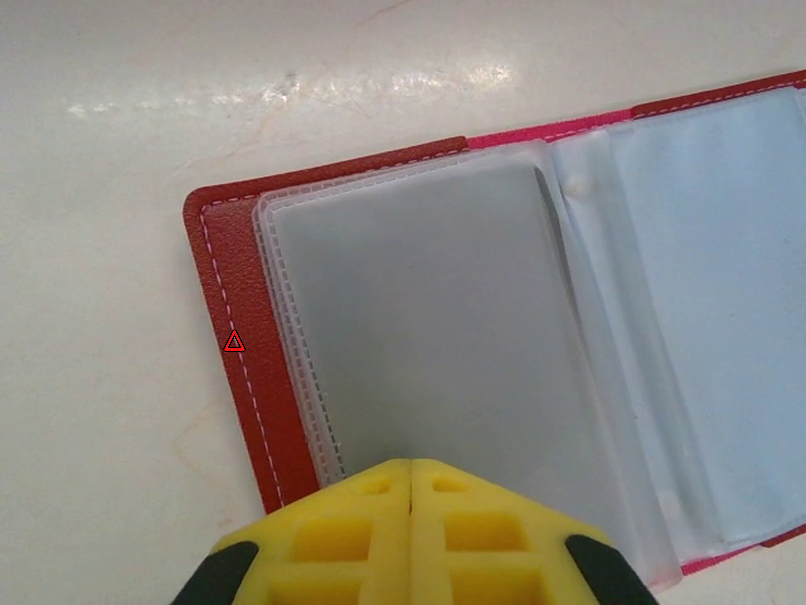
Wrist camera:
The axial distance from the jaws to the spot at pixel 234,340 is 16 mm.
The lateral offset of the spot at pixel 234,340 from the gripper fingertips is 35 mm to the left.
